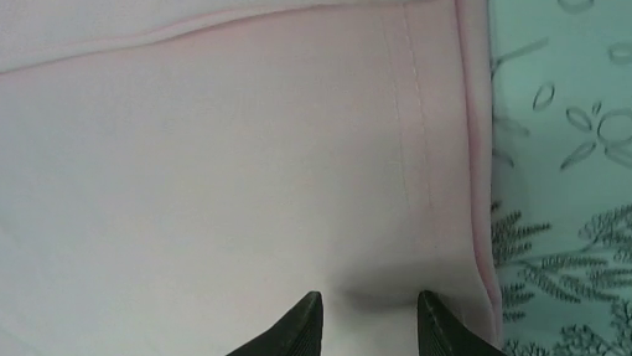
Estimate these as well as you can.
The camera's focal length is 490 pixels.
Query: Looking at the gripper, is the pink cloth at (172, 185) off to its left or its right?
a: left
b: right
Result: a
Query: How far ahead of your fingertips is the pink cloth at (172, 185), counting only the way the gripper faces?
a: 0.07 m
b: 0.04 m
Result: b
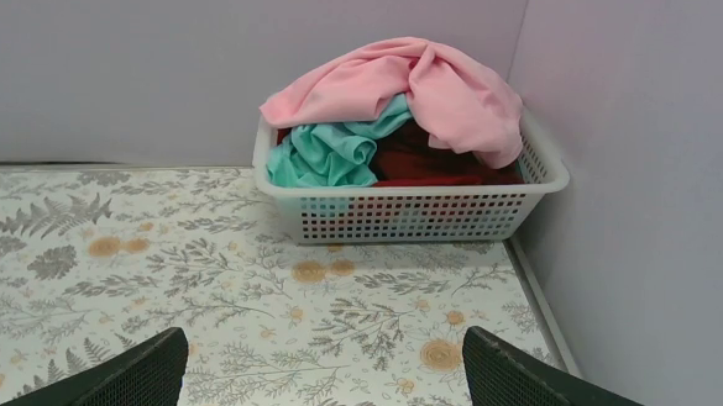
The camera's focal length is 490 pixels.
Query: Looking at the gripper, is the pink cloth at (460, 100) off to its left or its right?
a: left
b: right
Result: b
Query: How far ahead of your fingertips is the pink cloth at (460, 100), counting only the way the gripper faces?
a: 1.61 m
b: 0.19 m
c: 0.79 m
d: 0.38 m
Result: d
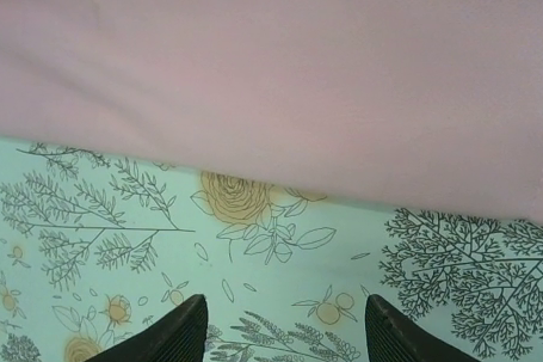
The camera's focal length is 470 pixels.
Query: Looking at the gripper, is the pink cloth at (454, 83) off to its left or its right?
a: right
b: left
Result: a
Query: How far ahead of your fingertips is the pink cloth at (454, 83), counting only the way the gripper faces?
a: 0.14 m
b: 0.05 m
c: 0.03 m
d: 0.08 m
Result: d
